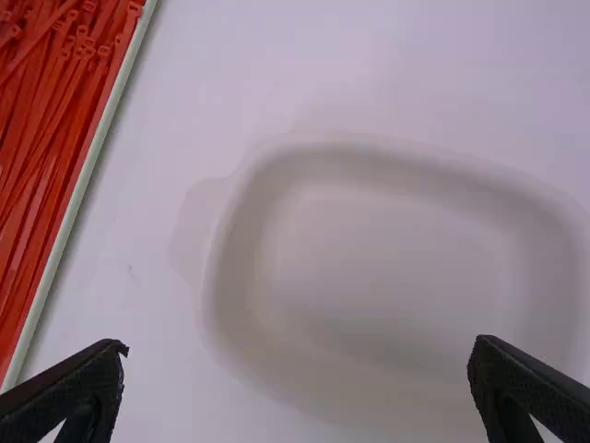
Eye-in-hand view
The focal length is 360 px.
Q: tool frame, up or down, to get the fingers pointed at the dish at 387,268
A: down
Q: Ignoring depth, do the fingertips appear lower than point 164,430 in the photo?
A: no
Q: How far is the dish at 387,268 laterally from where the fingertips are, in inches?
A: right: 2.1 in
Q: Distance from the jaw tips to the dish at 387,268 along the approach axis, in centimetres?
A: roughly 11.7 cm
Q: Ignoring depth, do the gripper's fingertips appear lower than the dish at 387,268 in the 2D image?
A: yes
